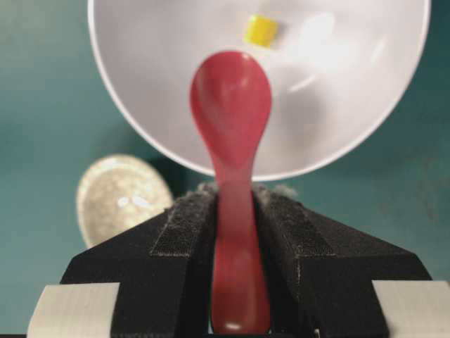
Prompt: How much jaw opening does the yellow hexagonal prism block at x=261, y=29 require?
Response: 1.7cm

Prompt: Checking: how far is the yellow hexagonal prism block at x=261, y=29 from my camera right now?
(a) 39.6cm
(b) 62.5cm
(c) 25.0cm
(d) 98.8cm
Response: (c)

